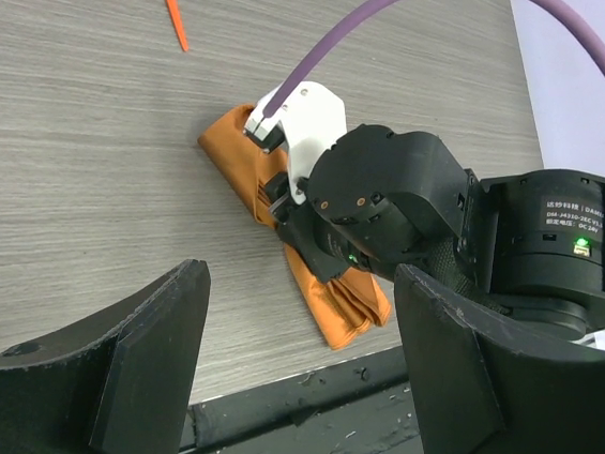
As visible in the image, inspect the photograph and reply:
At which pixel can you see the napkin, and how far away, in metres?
(341, 307), 0.429 metres

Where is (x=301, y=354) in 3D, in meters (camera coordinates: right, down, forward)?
(-0.001, 0.128, 0.422)

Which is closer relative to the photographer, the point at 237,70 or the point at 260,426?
the point at 260,426

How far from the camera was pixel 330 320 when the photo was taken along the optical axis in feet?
1.403

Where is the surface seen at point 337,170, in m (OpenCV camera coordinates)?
(0.018, -0.029, 0.216)

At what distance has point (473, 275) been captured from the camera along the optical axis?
218mm

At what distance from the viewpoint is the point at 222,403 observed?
37.7 centimetres

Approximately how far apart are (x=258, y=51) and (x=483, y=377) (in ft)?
1.449

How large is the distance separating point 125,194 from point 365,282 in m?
0.242

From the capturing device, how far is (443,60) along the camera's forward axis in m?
0.644

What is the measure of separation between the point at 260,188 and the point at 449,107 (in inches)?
14.96

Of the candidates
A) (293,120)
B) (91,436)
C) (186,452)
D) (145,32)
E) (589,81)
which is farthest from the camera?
(589,81)

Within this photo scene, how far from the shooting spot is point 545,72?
2.660 ft

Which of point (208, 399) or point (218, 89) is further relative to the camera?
point (218, 89)

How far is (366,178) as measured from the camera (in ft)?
0.658

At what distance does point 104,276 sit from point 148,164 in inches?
4.03

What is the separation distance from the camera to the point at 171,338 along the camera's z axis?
10.9 centimetres

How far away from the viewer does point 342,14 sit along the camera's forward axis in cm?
53.4
